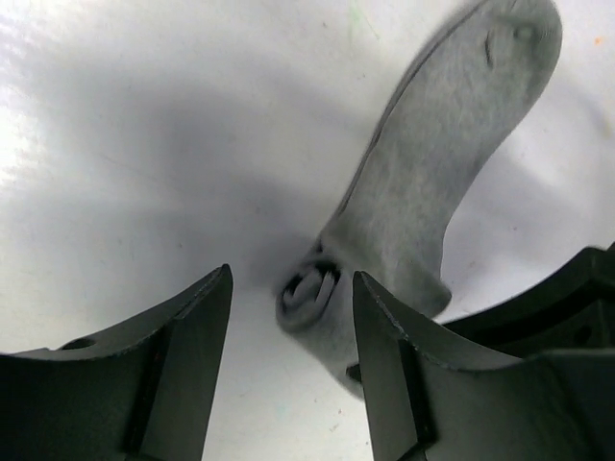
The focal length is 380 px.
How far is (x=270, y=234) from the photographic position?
6.76 inches

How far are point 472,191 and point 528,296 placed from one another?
88 millimetres

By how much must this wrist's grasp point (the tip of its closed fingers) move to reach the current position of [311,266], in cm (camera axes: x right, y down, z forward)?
(0.9, -0.1, 3.4)

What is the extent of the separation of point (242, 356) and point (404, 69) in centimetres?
15.9

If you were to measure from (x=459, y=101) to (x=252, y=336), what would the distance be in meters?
0.158

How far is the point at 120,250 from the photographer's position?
144 mm

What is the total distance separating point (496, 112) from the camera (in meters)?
0.200

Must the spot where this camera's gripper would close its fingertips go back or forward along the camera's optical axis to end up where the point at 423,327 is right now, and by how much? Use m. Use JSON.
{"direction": "back", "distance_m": 0.060}

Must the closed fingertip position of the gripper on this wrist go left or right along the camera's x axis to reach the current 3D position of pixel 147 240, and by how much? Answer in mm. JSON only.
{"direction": "left", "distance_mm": 56}

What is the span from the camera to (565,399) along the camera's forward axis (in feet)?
0.106

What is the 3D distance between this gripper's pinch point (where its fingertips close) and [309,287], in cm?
2.8

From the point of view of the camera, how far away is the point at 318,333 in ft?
0.566

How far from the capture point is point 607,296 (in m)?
0.125

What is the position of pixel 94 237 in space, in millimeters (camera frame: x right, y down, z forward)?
(-78, 2, 138)

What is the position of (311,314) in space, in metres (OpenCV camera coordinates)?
(0.003, 0.037, 0.169)

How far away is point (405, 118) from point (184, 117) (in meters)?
0.102

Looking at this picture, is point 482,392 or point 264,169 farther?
point 264,169

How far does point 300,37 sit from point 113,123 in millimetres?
75

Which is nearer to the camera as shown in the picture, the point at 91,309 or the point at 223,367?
the point at 91,309

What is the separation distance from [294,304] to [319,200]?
5.0 cm

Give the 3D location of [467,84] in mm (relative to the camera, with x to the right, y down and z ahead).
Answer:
(80, -74, 184)

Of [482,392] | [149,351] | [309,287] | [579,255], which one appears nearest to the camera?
[482,392]

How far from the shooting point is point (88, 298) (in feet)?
0.478

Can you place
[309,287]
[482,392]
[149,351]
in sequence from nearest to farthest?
1. [482,392]
2. [149,351]
3. [309,287]

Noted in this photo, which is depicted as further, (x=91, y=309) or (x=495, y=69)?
(x=495, y=69)

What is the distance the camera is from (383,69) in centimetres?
16.4

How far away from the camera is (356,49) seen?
0.154 metres
